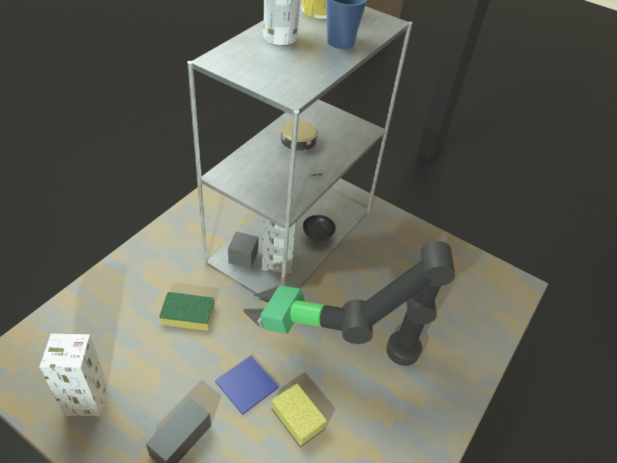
Query: Depth estimate for the bowl @ 318,227, please.
Result: It's roughly 1.5 m from the lens.
Query: Which is closer to where the photo was taken from, the cube @ 243,250 or the sponge @ 298,414?
Result: the sponge
Query: What's the z-distance of the point at 160,308 from the camera?
Result: That's 1.3 m.
Query: Given 2 m, is the point at 207,397 nearer the camera than that? Reply YES or NO.
Result: YES
Query: What's the distance to the point at 291,391 from the camera position?
Result: About 1.2 m from the camera.
Query: how far away is the point at 54,170 from the camera in this shot
Result: Looks like 2.6 m.
Query: Which object, the point at 366,123 or the point at 81,403, has more distance to the camera?
Result: Looks like the point at 366,123.
